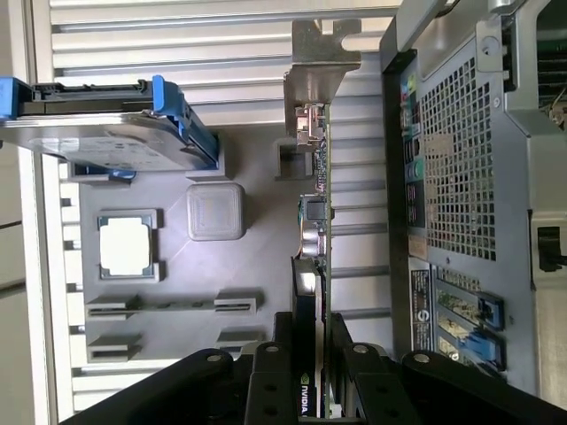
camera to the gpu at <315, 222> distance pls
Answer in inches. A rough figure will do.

6 in

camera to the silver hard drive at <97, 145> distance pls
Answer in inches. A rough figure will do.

8 in

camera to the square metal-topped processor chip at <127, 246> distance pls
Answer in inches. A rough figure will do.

12 in

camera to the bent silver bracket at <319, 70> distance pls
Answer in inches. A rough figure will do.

5 in

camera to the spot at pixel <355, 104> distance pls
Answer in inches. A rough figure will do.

13 in

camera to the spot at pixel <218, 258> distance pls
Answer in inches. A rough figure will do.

12 in

